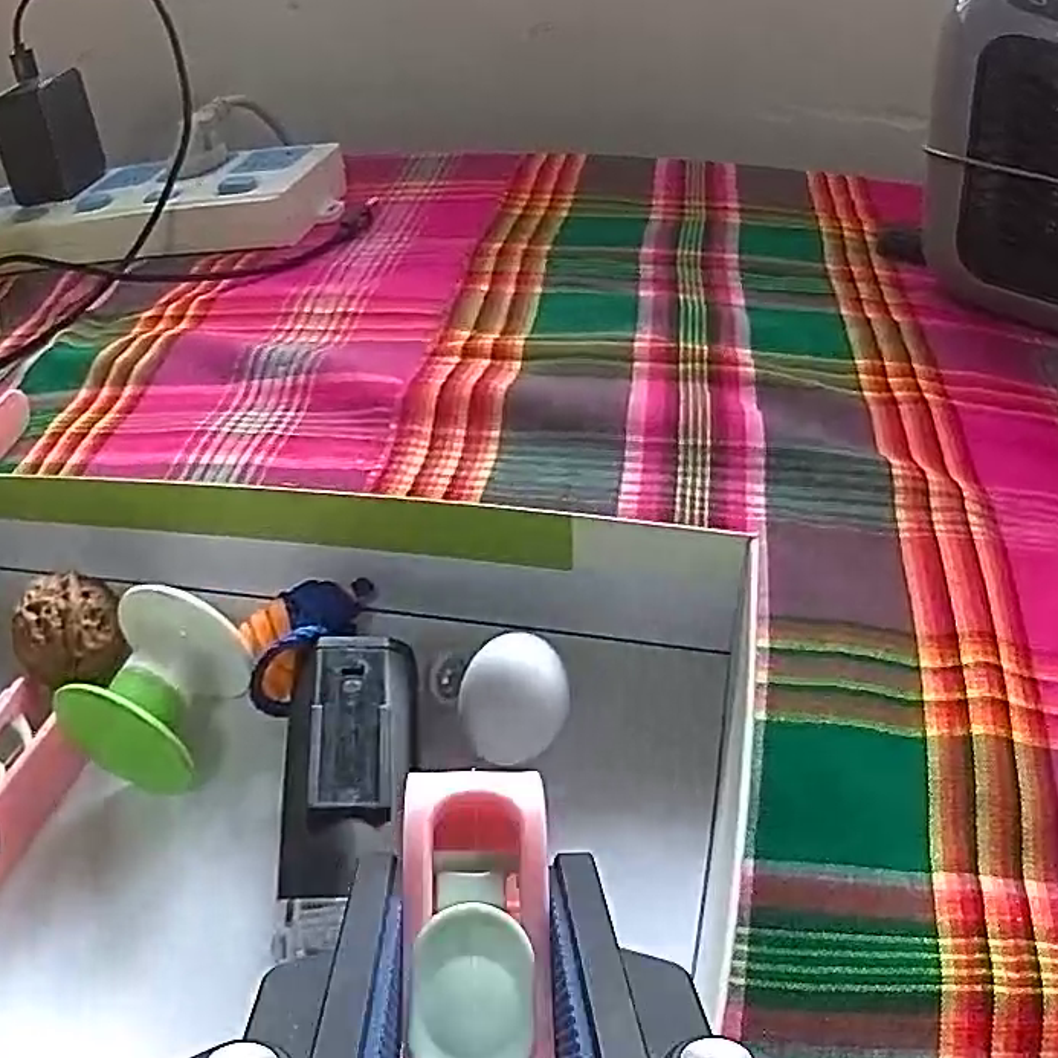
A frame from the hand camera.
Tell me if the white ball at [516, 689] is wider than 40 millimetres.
Nope
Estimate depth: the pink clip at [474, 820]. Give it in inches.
I'd estimate 4.8 inches.
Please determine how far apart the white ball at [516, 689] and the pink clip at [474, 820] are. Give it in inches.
2.2 inches
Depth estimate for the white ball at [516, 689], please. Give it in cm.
Maybe 17.5 centimetres.
